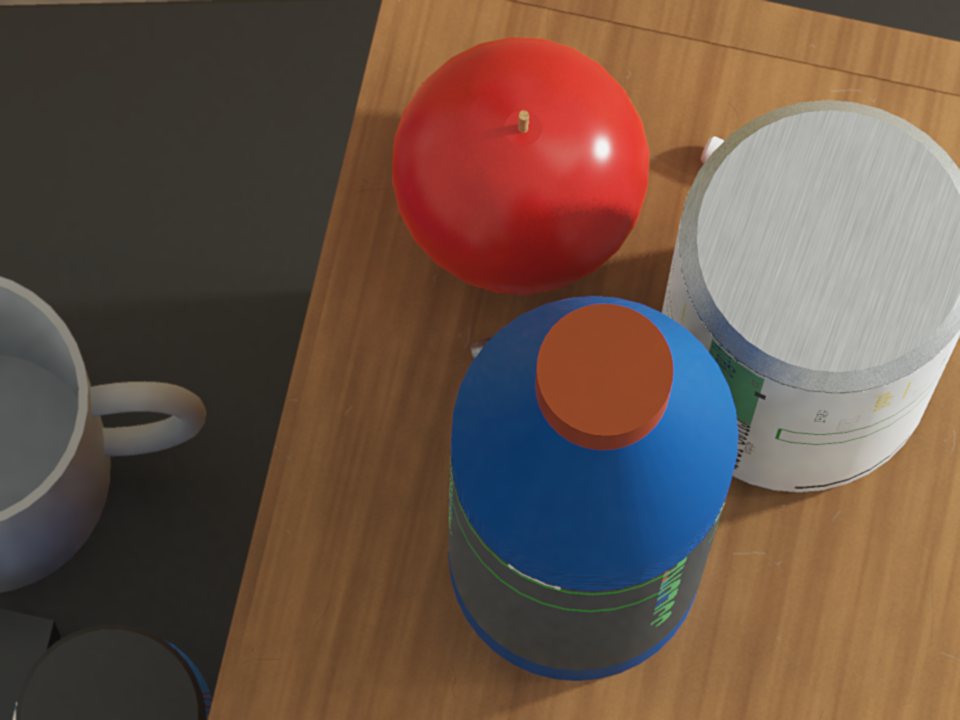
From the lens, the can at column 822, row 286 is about 0.97 m away.
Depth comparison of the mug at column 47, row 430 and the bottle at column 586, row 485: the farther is the mug.
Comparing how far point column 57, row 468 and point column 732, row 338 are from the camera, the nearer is point column 732, row 338.
